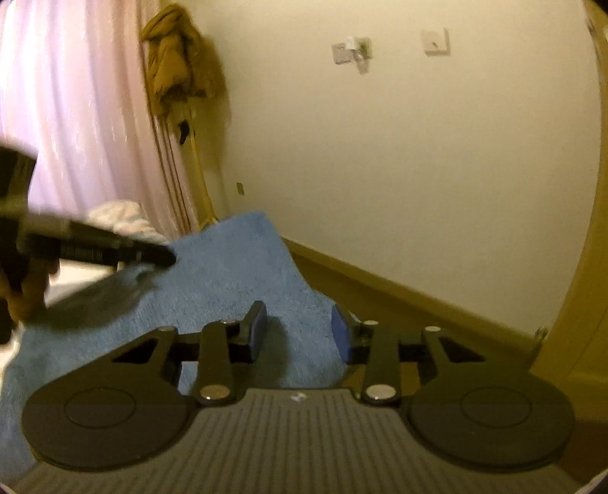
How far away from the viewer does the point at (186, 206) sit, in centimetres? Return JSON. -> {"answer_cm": 192.6}
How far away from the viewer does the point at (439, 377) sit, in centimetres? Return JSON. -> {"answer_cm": 5.8}
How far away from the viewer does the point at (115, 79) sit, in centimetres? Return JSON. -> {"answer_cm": 129.1}
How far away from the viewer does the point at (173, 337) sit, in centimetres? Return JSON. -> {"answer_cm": 8.0}
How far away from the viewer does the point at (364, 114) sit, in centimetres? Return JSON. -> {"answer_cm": 98.5}
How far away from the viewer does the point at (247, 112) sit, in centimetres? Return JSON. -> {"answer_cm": 150.7}
